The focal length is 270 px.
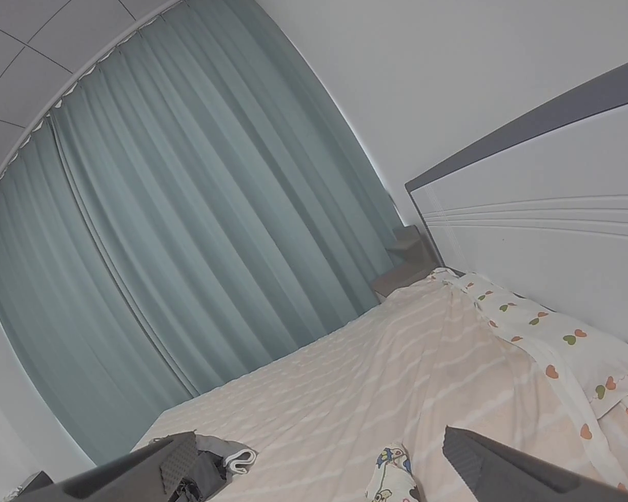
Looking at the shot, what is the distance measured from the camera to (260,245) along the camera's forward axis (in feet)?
5.052

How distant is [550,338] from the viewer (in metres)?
0.335

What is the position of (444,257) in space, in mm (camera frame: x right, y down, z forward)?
(596, 17, 1145)

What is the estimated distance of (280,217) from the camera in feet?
5.071

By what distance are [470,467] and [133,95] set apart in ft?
7.366

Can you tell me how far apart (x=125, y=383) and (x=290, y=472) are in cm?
177.9

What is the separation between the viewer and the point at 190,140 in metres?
1.512

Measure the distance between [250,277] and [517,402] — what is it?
56.42 inches

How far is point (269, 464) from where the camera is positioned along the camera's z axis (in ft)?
1.801

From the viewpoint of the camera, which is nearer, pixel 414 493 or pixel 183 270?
pixel 414 493

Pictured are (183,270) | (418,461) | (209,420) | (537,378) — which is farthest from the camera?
(183,270)

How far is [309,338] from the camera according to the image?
157.3 centimetres

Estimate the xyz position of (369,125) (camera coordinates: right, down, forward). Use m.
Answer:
(0.266, -0.614, 1.243)

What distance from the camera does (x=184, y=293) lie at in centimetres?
153.6

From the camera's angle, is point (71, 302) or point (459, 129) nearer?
point (459, 129)

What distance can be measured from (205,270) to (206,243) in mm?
163

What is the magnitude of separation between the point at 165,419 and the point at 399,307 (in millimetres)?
1503

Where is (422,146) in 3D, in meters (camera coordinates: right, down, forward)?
(0.358, -0.361, 0.848)

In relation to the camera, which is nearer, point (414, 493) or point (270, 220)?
point (414, 493)

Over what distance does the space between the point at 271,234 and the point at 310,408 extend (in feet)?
3.398

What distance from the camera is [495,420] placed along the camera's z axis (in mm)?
289

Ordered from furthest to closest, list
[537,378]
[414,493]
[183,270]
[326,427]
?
[183,270] → [326,427] → [537,378] → [414,493]

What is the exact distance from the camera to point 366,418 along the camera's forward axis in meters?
0.521
